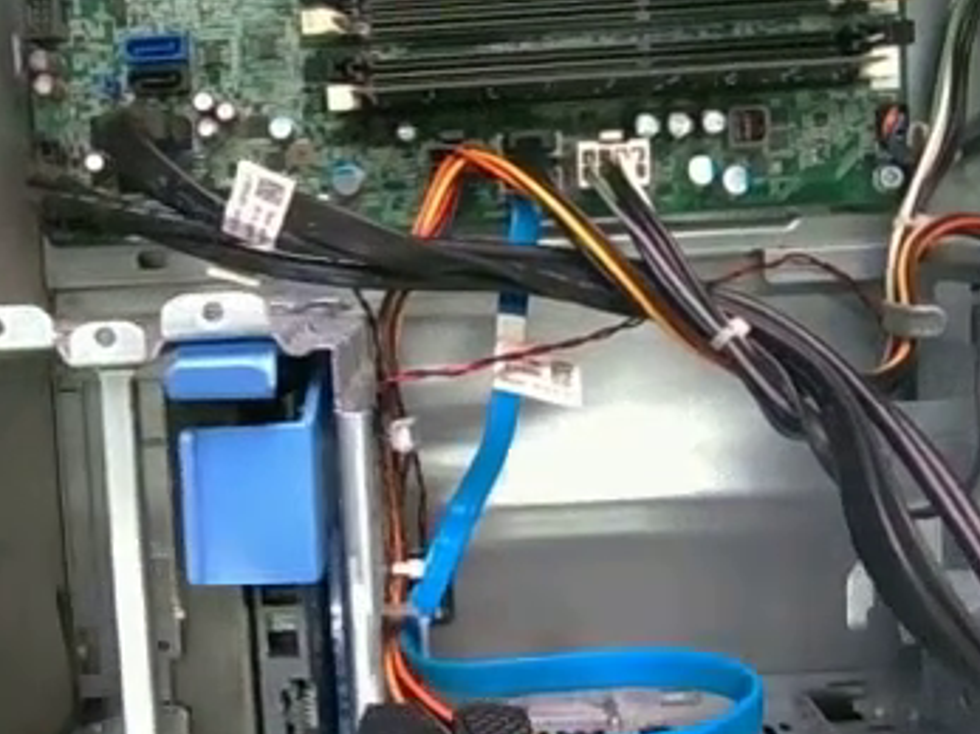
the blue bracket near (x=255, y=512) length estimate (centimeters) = 3.9
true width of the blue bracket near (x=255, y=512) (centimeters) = 2.5
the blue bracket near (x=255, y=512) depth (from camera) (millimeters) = 182
